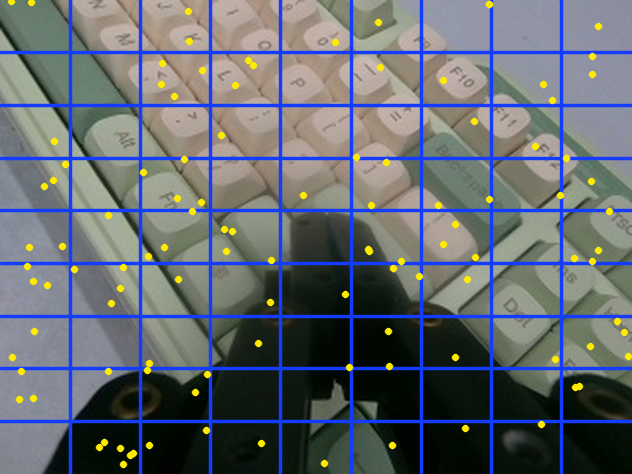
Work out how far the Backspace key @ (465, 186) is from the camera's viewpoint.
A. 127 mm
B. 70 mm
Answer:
A
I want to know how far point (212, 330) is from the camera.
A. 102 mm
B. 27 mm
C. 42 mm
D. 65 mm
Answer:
A
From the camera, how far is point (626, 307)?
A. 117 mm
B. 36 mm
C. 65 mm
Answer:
A
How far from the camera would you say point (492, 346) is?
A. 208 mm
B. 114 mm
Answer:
B
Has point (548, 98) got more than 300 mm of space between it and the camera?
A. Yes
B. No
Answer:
B
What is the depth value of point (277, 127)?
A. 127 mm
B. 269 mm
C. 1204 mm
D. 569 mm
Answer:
A
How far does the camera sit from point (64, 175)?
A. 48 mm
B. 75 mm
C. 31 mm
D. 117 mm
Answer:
D
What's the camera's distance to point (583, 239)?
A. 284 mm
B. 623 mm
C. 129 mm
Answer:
C
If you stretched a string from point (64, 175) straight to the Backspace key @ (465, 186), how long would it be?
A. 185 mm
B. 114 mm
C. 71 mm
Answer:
B
